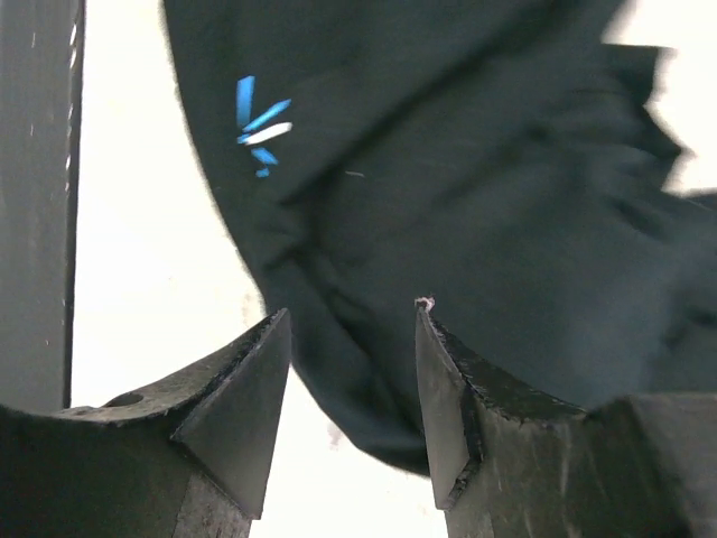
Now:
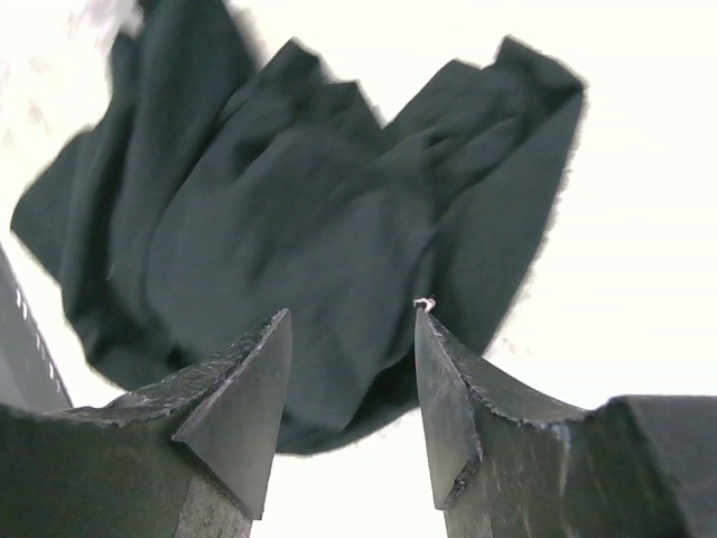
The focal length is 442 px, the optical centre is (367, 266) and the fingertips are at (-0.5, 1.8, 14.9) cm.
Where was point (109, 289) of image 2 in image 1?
[336, 187]
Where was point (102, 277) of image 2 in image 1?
[339, 171]
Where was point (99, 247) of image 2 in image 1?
[359, 148]
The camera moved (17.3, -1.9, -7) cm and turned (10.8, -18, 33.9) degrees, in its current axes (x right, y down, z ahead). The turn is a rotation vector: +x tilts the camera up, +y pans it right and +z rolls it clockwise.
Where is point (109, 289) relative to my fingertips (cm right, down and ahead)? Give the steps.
Same point in image 1: (336, 187)
Lens distortion: small
Corrected for the turn = (336, 187) rotated by (-10.8, 18, -33.9) degrees = (454, 257)
Parallax in x = 454 − 109 = 345 px
Pixels from centre = 454 − 367 = 87 px
Depth = (focal length × move right − pixels from centre × move ahead) ÷ parallax = (442 × 17.3 − 87 × (-7)) ÷ 345 = (7646.6 − (-609)) ÷ 345 = 8255.6 ÷ 345 = 23.9 cm
Right of the camera ≈ -14.1 cm
Down from the camera ≈ 1.3 cm
Offset = (right, down, depth) − fingertips = (-14.1, 1.3, 23.9) − (-0.5, 1.8, 14.9) = (-13.6, -0.5, 9.0) cm
Is that point where the fingertips would close? no
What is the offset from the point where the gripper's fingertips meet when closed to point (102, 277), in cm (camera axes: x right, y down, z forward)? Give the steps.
Same point in image 1: (339, 171)
Lens distortion: small
Corrected for the turn = (339, 171) rotated by (-10.8, 18, -33.9) degrees = (447, 242)
Parallax in x = 447 − 102 = 345 px
Pixels from centre = 447 − 367 = 80 px
Depth = (focal length × move right − pixels from centre × move ahead) ÷ parallax = (442 × 17.3 − 80 × (-7)) ÷ 345 = (7646.6 − (-560)) ÷ 345 = 8206.6 ÷ 345 = 23.8 cm
Right of the camera = (x − centre x) × depth ÷ focal length = (102 − 367) × 23.8 ÷ 442 = -14.3 cm
Down from the camera = (y − centre y) × depth ÷ focal length = (277 − 266) × 23.8 ÷ 442 = 0.6 cm
Offset = (right, down, depth) − fingertips = (-14.3, 0.6, 23.8) − (-0.5, 1.8, 14.9) = (-13.8, -1.2, 8.9) cm
Is that point where the fingertips would close? no
